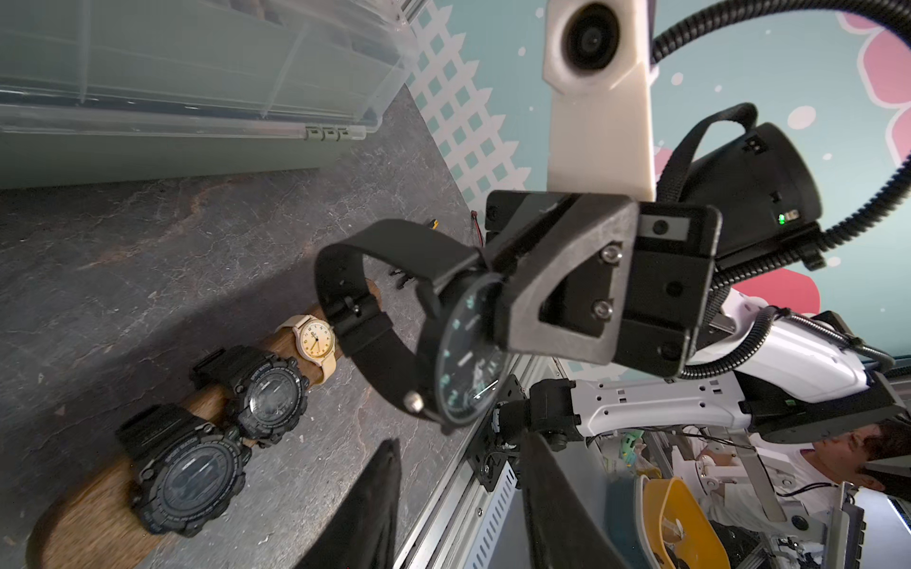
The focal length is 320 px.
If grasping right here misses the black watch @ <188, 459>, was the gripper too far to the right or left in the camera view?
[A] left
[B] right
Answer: B
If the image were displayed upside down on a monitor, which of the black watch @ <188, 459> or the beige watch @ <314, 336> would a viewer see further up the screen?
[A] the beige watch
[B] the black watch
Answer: B
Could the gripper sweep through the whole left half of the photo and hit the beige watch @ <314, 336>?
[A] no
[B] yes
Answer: B
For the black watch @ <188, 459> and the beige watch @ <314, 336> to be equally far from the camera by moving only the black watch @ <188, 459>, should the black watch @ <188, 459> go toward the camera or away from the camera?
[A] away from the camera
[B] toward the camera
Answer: A
